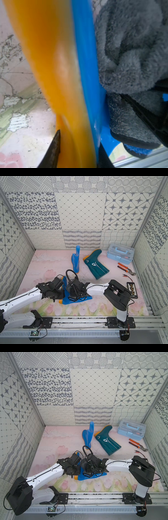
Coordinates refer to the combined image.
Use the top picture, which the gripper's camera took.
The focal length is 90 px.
Operator: Move the jaws to point at the grey cloth @ column 139, row 51: how far each way?
Robot: Right 1.9 inches, up 3.0 inches.
Operator: fingertips to the grey cloth @ column 139, row 51, forward component along the gripper's pointing direction only?
Robot: 0.4 inches.
